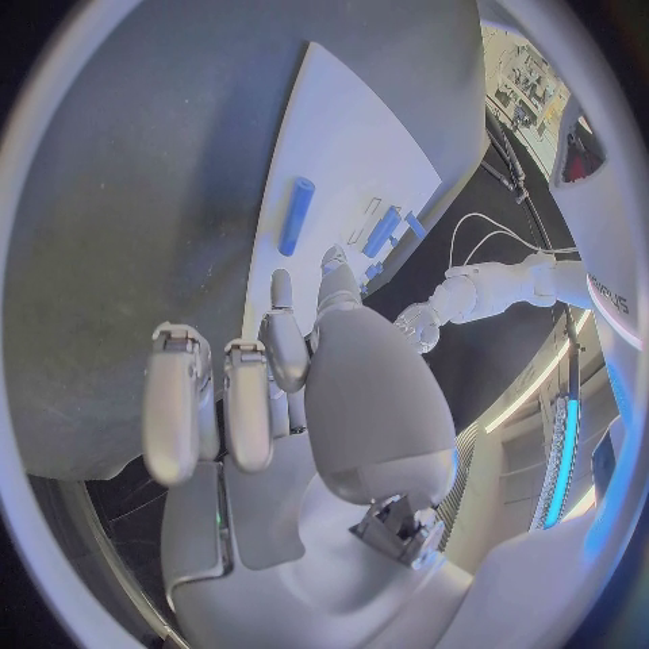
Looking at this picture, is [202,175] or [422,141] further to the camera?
[422,141]

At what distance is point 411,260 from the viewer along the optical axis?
2.383 feet

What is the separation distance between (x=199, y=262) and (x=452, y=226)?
842 millimetres

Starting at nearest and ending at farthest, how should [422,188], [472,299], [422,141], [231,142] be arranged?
1. [231,142]
2. [422,141]
3. [422,188]
4. [472,299]

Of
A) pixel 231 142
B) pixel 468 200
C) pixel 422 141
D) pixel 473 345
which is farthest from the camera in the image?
pixel 473 345

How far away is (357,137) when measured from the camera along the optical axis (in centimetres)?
11.1

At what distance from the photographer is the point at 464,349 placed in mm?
767

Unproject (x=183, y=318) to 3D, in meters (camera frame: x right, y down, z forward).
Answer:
(-0.112, -0.004, 0.130)

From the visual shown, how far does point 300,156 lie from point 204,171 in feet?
0.196

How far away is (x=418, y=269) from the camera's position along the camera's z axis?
718 millimetres

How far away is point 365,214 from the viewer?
0.190m

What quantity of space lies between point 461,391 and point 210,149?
1210 millimetres

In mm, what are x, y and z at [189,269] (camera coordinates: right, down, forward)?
(-87, -30, 105)

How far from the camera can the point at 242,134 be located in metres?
0.068

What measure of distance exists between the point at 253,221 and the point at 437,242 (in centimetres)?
78.6

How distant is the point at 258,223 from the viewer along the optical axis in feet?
0.392

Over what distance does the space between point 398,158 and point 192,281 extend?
0.221m

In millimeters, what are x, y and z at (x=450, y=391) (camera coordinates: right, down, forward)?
(768, 311, 863)

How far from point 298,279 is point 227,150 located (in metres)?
0.151

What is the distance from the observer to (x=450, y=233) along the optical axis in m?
0.597

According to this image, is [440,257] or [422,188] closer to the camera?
[422,188]

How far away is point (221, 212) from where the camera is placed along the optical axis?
0.094 m

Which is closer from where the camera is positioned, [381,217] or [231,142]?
[231,142]
